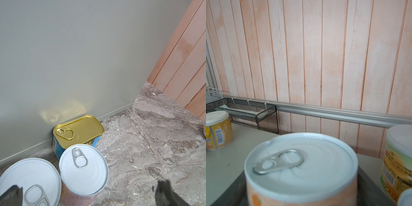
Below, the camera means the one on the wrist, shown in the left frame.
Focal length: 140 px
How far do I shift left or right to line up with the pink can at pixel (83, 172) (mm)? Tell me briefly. From here, 4 millimeters to the left.
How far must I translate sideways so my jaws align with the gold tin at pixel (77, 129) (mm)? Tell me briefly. Roughly 16 millimeters to the left.
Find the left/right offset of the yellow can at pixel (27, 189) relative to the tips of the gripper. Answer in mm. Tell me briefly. 71 millimeters to the left, approximately.
